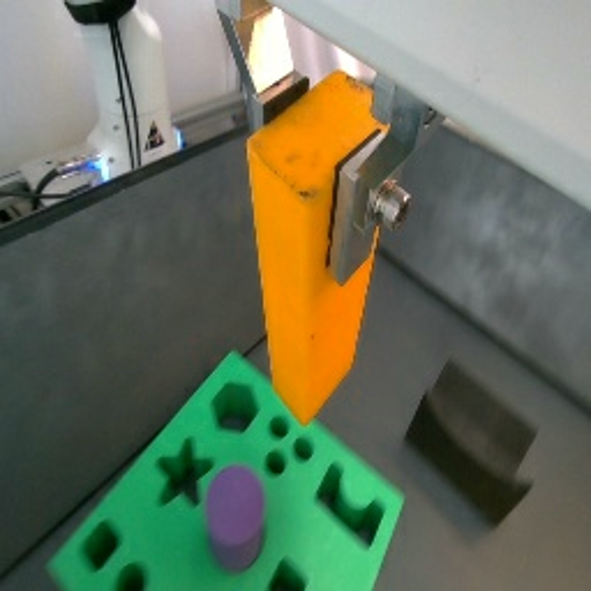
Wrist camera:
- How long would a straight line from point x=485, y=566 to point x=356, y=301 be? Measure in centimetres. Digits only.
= 33.9
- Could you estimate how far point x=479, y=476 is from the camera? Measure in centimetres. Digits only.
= 39.4
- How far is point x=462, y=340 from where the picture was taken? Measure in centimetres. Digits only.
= 56.5
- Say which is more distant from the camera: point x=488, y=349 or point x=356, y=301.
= point x=488, y=349
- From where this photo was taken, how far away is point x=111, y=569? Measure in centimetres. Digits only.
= 30.2
